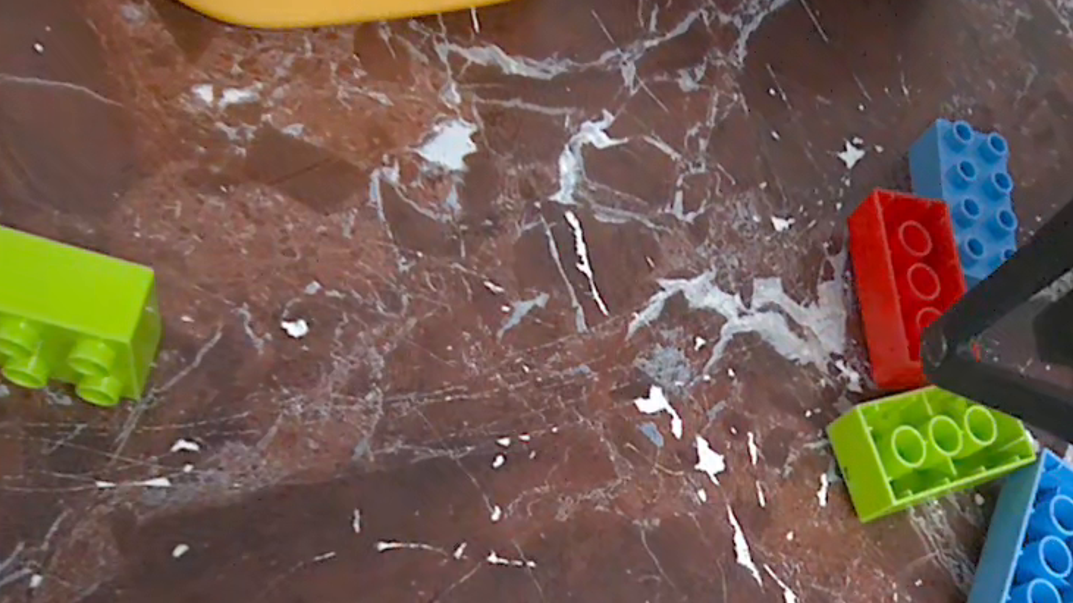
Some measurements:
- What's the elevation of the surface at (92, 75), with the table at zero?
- It's 0.000 m up.
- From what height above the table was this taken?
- It's 0.263 m up.
